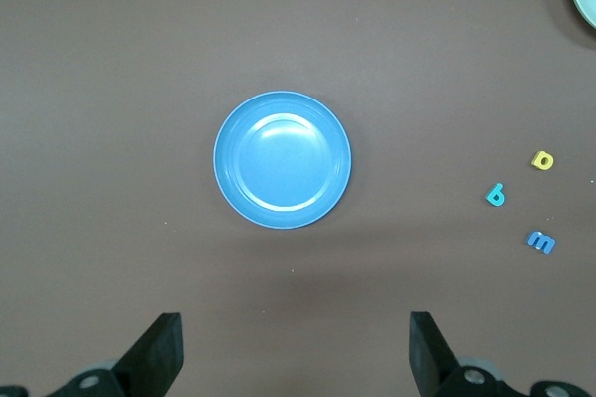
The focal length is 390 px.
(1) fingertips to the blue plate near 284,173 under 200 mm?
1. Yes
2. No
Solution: 2
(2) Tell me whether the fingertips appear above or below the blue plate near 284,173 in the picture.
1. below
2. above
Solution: 1
